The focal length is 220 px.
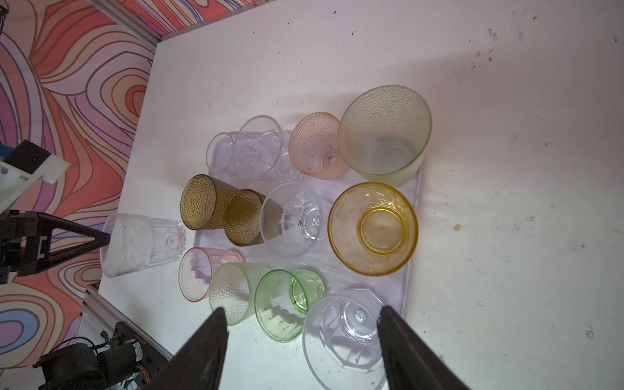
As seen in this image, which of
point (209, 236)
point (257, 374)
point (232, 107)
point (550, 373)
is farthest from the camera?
point (232, 107)

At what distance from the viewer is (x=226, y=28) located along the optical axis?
517mm

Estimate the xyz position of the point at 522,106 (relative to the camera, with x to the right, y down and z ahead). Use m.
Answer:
(0.247, -0.090, 0.240)

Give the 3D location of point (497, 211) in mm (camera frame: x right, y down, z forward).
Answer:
(215, 18, 237)

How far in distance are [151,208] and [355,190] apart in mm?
532

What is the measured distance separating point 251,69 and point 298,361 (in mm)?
497

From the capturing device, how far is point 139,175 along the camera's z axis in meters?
0.595

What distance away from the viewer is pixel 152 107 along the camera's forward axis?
2.036ft

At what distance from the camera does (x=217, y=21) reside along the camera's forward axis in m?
0.560

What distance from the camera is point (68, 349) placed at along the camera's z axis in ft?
1.282

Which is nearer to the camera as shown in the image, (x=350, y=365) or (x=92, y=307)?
(x=350, y=365)

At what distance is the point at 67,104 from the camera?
0.563 metres

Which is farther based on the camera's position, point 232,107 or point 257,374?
point 232,107

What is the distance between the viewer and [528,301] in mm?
215

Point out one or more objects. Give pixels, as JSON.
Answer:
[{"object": "yellow glass", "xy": [373, 230]}]

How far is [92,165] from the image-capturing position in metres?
0.616

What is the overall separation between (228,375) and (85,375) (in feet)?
0.824

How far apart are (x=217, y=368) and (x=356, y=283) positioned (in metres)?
0.239
